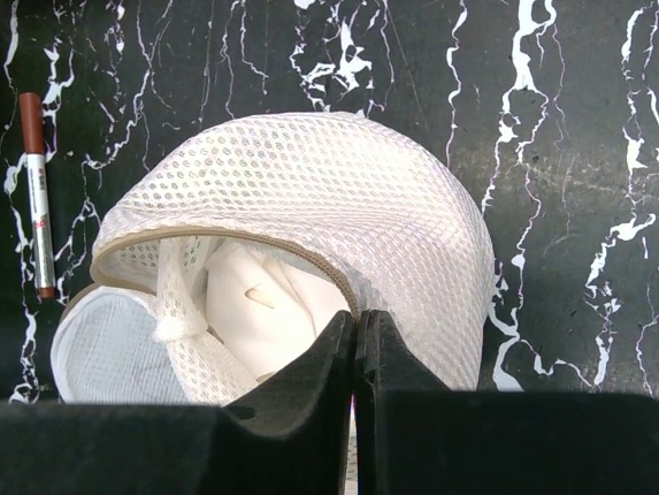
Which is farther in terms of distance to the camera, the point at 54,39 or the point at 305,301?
the point at 54,39

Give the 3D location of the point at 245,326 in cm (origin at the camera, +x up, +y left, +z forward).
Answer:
(-4.0, 4.2, 26.1)

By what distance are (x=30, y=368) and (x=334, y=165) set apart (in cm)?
30.3

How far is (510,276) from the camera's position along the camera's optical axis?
0.859 feet

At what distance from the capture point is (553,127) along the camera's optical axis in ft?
0.83

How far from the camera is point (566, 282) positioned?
9.90 inches

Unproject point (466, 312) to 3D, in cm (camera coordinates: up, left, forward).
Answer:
(-3.0, -6.3, 22.2)

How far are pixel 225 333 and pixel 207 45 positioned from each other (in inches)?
7.28

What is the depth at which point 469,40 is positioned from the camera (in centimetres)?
26.7

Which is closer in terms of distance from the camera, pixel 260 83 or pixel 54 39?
pixel 260 83

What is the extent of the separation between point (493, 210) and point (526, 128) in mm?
46

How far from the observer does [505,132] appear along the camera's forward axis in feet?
0.86

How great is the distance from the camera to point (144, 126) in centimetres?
34.5

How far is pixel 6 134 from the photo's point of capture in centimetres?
38.8

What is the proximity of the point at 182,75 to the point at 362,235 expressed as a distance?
20.9 centimetres

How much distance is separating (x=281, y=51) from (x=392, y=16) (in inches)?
2.77

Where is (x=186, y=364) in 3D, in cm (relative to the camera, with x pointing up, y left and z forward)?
(-5.4, 6.5, 23.8)

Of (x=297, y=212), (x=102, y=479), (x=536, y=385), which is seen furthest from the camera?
(x=536, y=385)

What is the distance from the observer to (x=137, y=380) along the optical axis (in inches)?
12.98

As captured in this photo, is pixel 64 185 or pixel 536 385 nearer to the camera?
pixel 536 385

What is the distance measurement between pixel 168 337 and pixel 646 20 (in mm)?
278

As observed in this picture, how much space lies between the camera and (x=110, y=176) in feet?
1.17

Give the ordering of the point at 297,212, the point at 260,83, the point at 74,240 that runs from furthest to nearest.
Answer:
the point at 74,240, the point at 260,83, the point at 297,212
